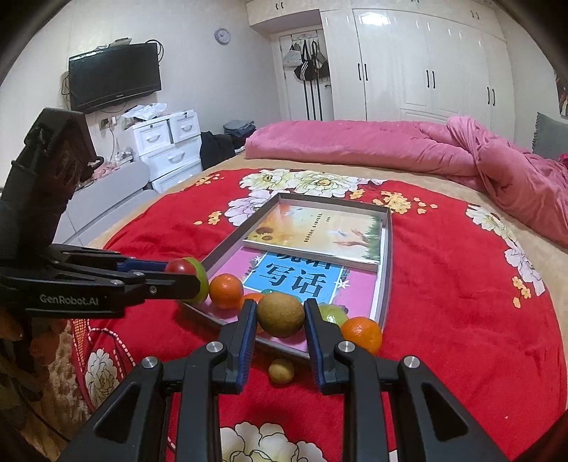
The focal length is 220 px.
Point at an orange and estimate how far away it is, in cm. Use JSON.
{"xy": [362, 334], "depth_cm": 14.2}
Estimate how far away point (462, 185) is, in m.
0.507
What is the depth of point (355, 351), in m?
0.073
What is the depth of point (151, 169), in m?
1.163
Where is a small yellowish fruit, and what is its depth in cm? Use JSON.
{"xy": [281, 370], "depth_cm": 16.7}
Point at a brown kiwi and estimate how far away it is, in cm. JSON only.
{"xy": [280, 315], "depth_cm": 10.3}
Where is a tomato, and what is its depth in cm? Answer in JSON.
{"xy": [179, 266], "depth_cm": 16.7}
